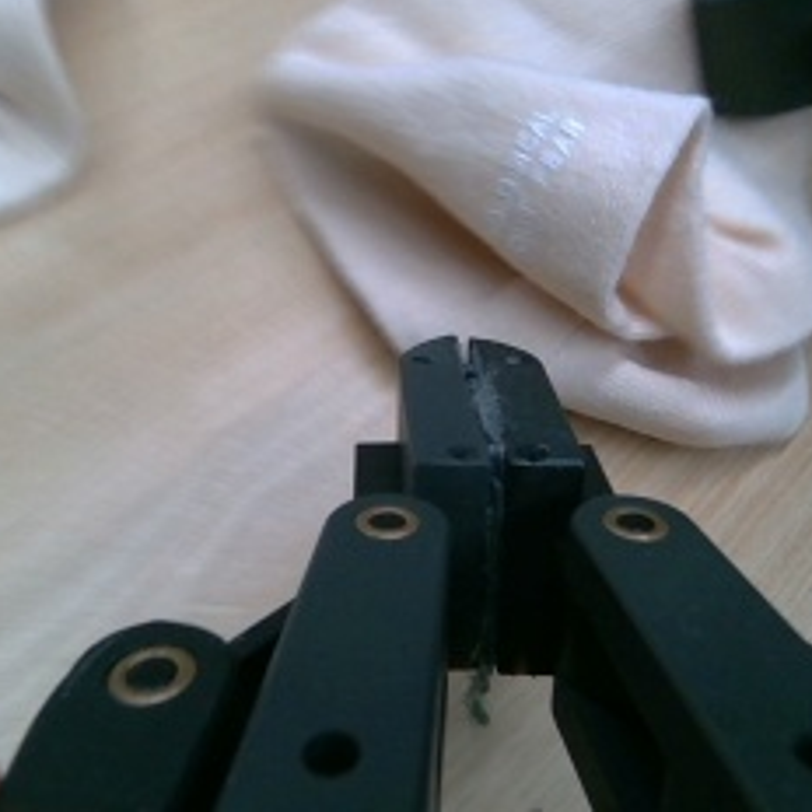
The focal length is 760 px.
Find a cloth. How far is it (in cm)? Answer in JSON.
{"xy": [540, 208], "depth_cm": 11.6}
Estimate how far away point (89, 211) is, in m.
0.135
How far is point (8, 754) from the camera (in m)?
0.093
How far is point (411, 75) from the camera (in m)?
0.126
